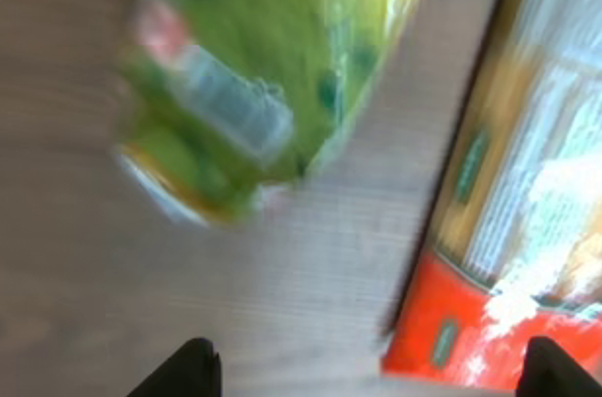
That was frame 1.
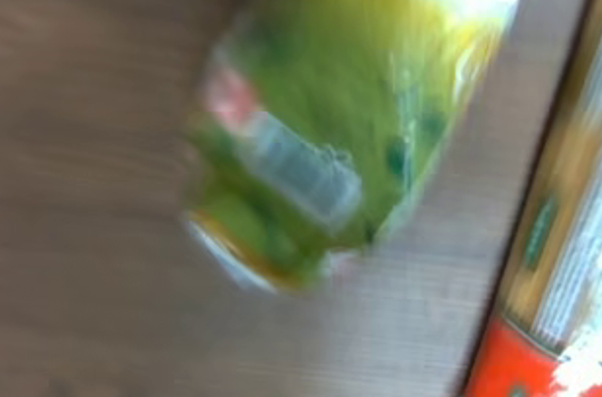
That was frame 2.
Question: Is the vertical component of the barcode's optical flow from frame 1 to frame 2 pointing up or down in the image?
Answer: down

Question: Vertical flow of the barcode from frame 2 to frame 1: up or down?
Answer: up

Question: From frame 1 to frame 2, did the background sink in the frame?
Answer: yes

